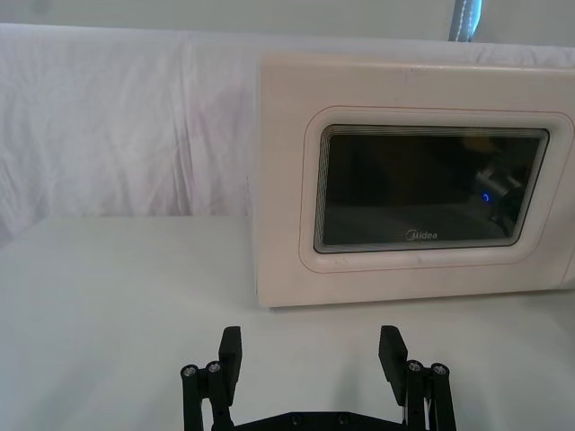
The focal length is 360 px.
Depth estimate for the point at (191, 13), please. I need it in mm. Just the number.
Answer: 775
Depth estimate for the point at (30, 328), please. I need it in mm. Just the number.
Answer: 350
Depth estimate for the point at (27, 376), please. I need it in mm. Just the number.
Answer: 296
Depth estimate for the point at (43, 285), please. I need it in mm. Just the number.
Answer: 418
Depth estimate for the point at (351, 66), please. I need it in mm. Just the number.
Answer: 282
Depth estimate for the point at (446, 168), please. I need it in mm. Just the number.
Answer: 339
